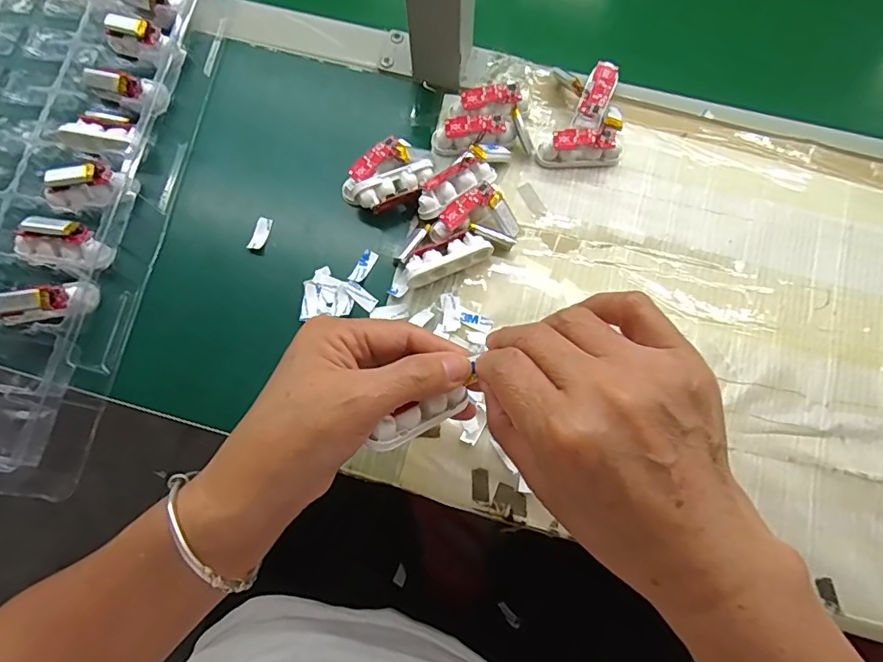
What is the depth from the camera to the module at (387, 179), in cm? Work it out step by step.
Opposite edges: (404, 139), (354, 206)
Physical span across the view ≈ 6.1 cm
Span in the image = √((404 − 354)² + (206 − 139)²) = 84 px
Focal length ≈ 520 px
Depth = focal length × physical span / span in the image = 520 × 6.1 / 84 = 37.8 cm
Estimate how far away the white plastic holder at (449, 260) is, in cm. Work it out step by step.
Opposite edges: (404, 278), (488, 241)
Physical span across the view ≈ 6.4 cm
Span in the image = √((488 − 404)² + (278 − 241)²) = 92 px
Depth = focal length × physical span / span in the image = 520 × 6.4 / 92 = 36.2 cm
